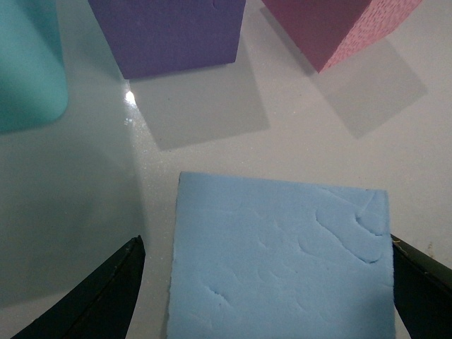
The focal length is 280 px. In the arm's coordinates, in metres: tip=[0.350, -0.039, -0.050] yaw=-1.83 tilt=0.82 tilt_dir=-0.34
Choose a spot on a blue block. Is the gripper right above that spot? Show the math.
Blue block: pixel (278, 263)
Spot straight below the gripper: (250, 232)
Error right in the picture ≈ 0.003 m
Error up in the picture ≈ -0.010 m
Picture right, in the arm's axes = (cos(yaw), sin(yaw)) = (cos(-1.83), sin(-1.83)) = (-0.256, -0.967)
Picture up, in the arm's axes = (-sin(yaw), cos(yaw)) = (0.967, -0.256)
Move = error right · picture right + error up · picture up = 0.003 · (-0.256, -0.967) + (-0.010) · (0.967, -0.256) = (-0.010, 0.000) m
Goal = tip + move = (0.350, -0.039) + (-0.010, 0.000) = (0.340, -0.039) m
Length of the move = √((-0.010)² + 0.000²) = 0.010 m
Lined up (within 0.02 m)? 0.010 < 0.02, so yes
